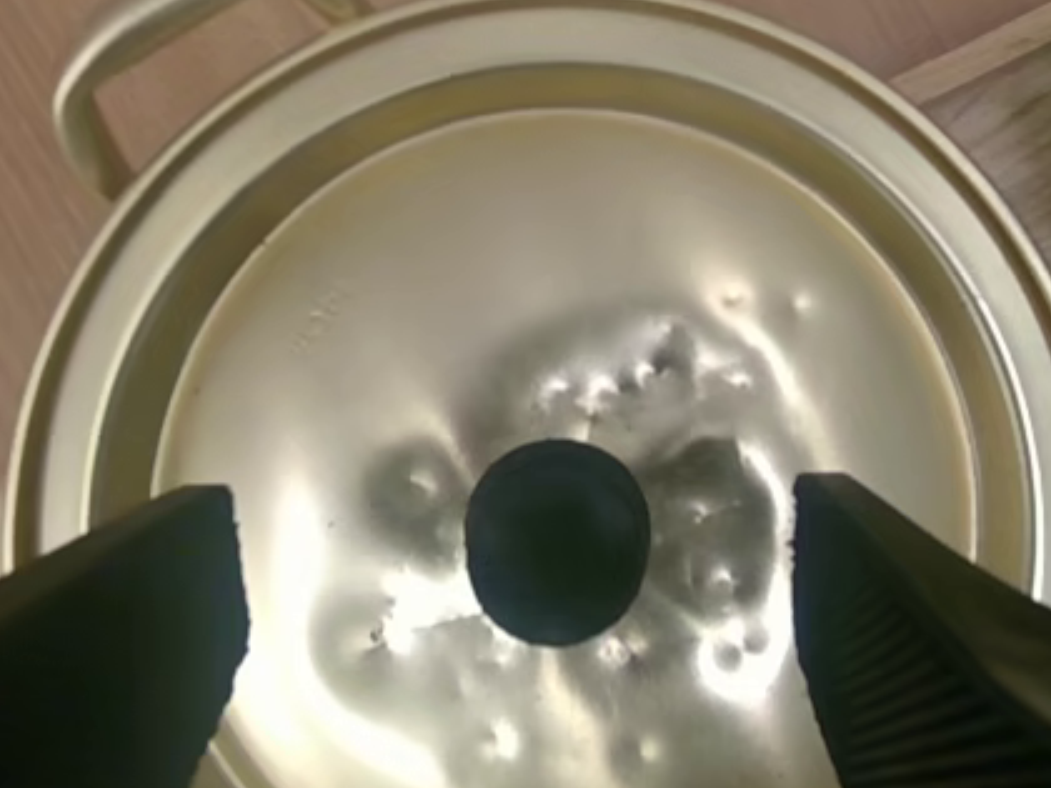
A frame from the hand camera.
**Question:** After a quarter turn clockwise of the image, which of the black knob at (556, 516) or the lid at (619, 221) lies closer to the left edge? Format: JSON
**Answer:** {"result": "the black knob"}

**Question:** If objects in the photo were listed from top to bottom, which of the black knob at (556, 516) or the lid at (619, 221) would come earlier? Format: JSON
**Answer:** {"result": "the lid"}

